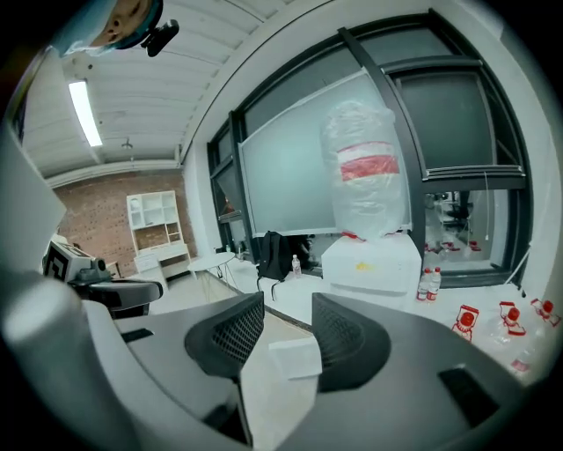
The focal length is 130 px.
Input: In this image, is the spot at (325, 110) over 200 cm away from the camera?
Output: Nope
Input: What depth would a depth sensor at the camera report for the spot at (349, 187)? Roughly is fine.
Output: Roughly 38 cm
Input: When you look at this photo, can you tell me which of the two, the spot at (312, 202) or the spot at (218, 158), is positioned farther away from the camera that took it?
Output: The spot at (218, 158)
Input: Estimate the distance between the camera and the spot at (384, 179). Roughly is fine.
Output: Roughly 32 cm
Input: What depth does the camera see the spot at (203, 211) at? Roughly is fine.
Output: Roughly 220 cm
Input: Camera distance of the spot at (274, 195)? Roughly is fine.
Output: Roughly 146 cm
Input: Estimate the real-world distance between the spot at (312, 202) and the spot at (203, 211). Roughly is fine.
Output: Roughly 202 cm
